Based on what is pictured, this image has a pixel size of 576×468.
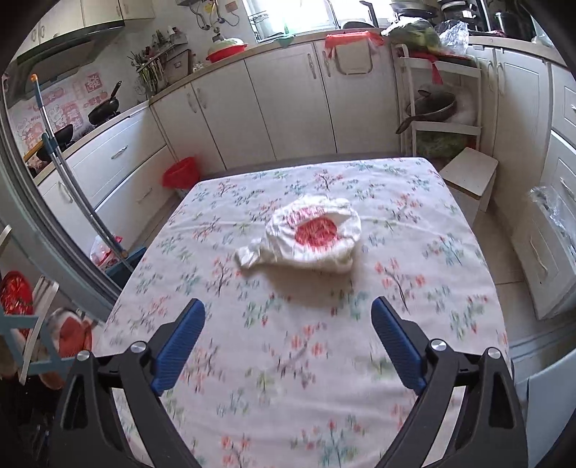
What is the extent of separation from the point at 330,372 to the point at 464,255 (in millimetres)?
183

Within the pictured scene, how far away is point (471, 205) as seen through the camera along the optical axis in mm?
498

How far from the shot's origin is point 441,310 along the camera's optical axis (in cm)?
15.6

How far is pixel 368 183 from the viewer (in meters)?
0.314

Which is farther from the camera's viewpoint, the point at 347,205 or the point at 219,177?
the point at 219,177

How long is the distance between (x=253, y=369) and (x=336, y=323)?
84mm

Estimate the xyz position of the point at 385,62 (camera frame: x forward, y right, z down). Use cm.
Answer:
(71.0, 45.9, -83.9)

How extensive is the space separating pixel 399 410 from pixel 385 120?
119.1 centimetres

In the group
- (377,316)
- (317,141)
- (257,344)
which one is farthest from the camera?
(317,141)

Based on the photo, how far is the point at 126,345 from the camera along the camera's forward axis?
207 millimetres

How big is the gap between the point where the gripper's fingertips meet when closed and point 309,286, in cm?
9.3

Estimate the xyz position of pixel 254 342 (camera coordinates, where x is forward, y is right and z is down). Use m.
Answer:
(0.189, -0.031, 0.094)

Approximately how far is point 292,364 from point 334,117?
1.150 metres

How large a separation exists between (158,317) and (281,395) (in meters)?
0.181

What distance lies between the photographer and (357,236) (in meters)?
0.215

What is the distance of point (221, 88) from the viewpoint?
0.983m

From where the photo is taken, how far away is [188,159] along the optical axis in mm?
1321

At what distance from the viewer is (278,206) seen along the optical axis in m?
0.330

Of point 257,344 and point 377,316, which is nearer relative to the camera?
point 377,316

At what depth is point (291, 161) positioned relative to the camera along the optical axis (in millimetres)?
1267

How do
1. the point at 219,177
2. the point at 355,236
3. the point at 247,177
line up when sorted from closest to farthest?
the point at 355,236, the point at 247,177, the point at 219,177

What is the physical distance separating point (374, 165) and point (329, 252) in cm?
22.3

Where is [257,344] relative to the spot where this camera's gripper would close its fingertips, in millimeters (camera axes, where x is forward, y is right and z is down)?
(57, -29, 58)

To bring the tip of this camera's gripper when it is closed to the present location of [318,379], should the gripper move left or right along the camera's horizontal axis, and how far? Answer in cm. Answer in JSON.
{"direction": "right", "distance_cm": 2.3}

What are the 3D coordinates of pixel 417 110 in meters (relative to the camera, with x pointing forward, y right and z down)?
(0.686, 0.540, -0.545)

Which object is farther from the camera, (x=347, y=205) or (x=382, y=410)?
(x=347, y=205)

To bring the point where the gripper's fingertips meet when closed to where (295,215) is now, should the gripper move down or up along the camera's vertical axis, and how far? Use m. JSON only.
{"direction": "up", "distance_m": 0.067}
